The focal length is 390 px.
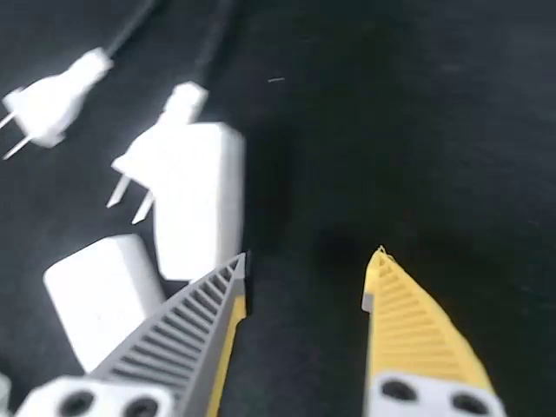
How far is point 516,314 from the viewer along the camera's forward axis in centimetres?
13.4

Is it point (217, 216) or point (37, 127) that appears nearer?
point (217, 216)

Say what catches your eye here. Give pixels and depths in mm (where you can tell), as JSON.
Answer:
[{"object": "white outlet socket block", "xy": [95, 294], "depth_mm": 149}, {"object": "white plug", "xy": [179, 187]}]

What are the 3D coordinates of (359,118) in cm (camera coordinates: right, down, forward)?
(3.4, -3.2, 14.7)

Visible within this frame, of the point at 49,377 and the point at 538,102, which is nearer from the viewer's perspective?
the point at 538,102

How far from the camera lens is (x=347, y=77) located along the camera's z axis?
0.486 feet

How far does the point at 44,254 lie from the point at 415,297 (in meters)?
0.154

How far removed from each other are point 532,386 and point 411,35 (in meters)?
0.129

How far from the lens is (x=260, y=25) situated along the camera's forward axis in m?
0.156

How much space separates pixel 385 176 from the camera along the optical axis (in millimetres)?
144

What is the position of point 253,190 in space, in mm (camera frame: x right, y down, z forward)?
(-6, -5, 155)

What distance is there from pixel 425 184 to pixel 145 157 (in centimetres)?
10.5

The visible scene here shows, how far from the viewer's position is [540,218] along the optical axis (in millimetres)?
133

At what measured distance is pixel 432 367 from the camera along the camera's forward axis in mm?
82

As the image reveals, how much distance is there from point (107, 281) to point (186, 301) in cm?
5.9

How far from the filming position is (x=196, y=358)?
3.39 inches

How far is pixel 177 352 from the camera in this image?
8.8 cm
